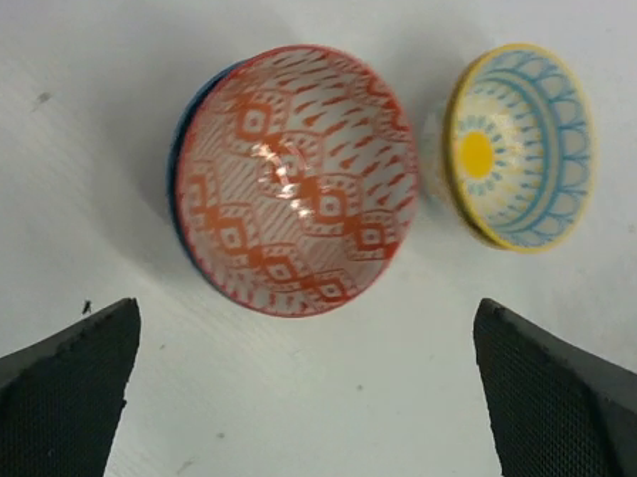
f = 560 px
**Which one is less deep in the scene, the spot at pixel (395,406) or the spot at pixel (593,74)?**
The spot at pixel (395,406)

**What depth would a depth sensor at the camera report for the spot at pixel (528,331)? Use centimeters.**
11.1 cm

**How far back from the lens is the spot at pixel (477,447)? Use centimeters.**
40.9 cm

